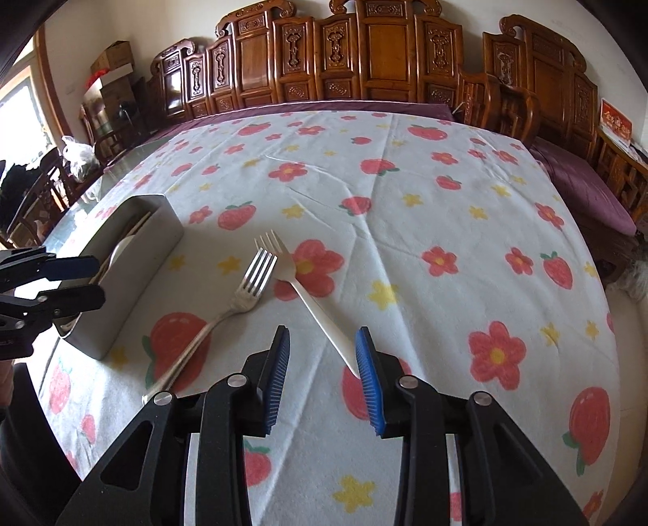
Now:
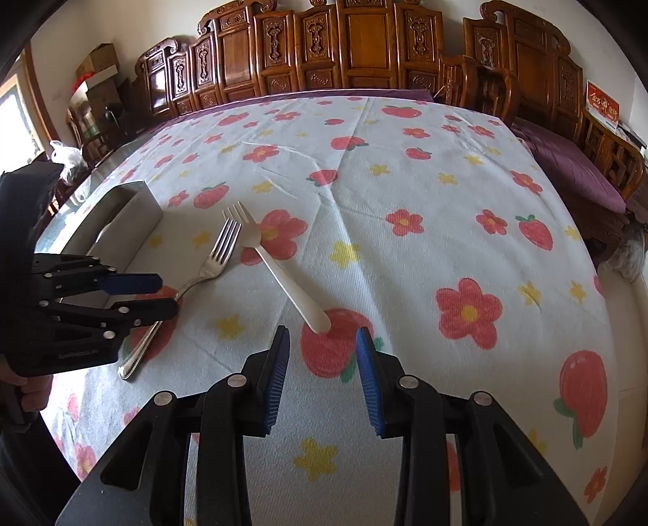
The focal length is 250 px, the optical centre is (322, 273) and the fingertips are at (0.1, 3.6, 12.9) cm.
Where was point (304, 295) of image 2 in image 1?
[343, 337]
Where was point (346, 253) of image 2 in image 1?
[385, 294]
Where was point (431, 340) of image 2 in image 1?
[463, 383]
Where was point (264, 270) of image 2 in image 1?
[301, 308]
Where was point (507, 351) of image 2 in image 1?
[527, 391]
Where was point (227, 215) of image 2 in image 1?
[260, 244]
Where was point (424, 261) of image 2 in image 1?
[458, 303]
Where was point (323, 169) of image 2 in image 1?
[356, 195]
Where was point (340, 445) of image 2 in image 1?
[378, 481]
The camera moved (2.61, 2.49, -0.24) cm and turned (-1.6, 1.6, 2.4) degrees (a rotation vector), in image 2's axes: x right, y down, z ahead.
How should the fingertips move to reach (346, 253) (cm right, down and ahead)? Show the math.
Same point in image 1: (385, 294)
Lens distortion: small
Without the rotation = (385, 294) rotated by (1.6, -1.6, -2.4) degrees = (378, 284)
Disparity in x = 378 − 346 = 32 px
Pixels from centre = 378 − 322 = 56 px
Depth = (focal length × move right − pixels from centre × move ahead) ÷ disparity = (250 × 2.61 − 56 × (-0.24)) ÷ 32 = (652.5 − (-13.44)) ÷ 32 = 665.94 ÷ 32 = 20.8 cm
Right of the camera = (x − centre x) × depth ÷ focal length = (346 − 322) × 20.8 ÷ 250 = 2.0 cm
Down from the camera = (y − centre y) × depth ÷ focal length = (253 − 273) × 20.8 ÷ 250 = -1.7 cm
Offset = (right, down, depth) − fingertips = (2.0, -1.7, 20.8) − (0.1, 3.6, 12.9) = (1.9, -5.3, 7.9) cm
If I closed now, would that point be between the fingertips? no
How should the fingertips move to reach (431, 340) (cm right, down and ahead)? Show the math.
Same point in image 1: (463, 383)
Lens distortion: too large to triangulate
Estimated depth ≈ 14.9 cm
Right of the camera ≈ 7.1 cm
Down from the camera ≈ 4.4 cm
Offset = (right, down, depth) − fingertips = (7.1, 4.4, 14.9) − (0.1, 3.6, 12.9) = (7.0, 0.8, 2.0) cm
If I closed now, would that point be between the fingertips? no
